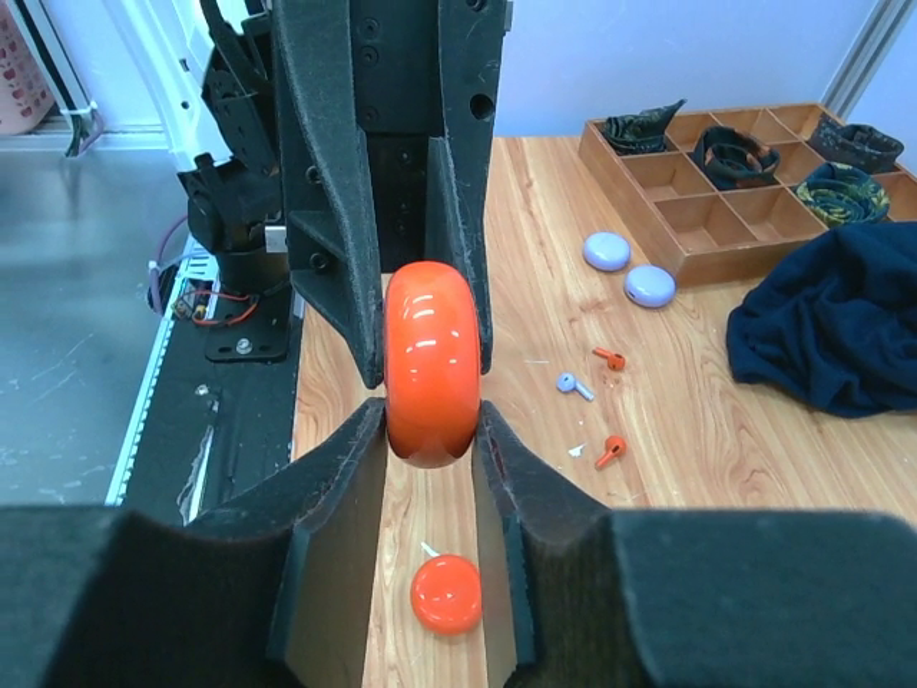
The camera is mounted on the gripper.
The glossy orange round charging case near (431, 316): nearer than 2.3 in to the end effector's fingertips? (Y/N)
Y
